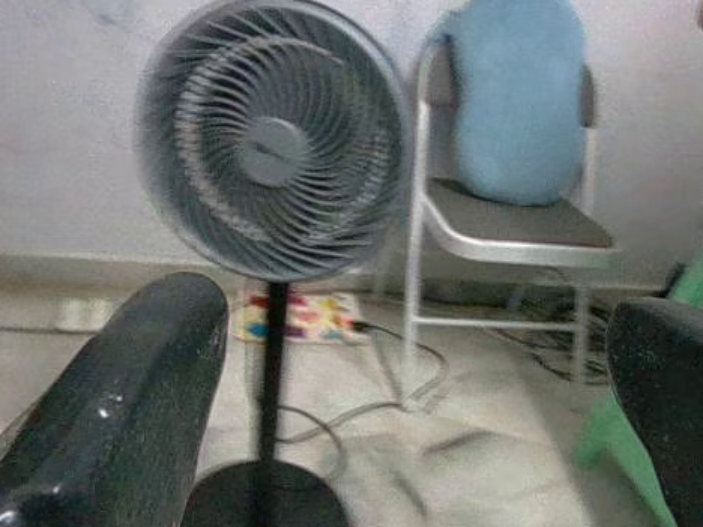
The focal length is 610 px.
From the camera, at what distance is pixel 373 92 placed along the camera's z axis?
0.533 meters

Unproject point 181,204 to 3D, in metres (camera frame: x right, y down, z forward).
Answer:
(-0.158, -0.054, 0.578)

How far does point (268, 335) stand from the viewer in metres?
0.759

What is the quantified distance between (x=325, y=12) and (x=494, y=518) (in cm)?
83.9

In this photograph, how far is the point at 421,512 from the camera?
99.3 cm

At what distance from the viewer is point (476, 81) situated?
121.2 centimetres

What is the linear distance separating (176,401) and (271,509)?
884 millimetres

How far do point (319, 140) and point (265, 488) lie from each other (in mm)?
538

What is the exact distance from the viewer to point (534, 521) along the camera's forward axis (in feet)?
3.281

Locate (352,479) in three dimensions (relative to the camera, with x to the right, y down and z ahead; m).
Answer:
(0.002, 0.370, 1.036)

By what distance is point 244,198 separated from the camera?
56.8 centimetres

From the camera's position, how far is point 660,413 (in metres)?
0.085

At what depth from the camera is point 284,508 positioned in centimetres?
96.3

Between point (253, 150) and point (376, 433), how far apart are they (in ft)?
2.398

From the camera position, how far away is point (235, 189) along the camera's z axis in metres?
0.567

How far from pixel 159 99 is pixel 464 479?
2.691 ft

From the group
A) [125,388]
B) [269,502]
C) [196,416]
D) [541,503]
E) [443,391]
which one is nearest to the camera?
[125,388]

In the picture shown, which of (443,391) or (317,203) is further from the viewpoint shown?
(443,391)

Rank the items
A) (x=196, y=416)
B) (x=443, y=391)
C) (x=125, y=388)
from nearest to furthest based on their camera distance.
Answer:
1. (x=125, y=388)
2. (x=196, y=416)
3. (x=443, y=391)

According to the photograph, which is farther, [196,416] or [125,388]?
[196,416]

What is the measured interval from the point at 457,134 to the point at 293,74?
2.502ft

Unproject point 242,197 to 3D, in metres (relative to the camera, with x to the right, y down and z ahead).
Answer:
(-0.100, -0.060, 0.568)

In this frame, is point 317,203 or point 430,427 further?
point 430,427
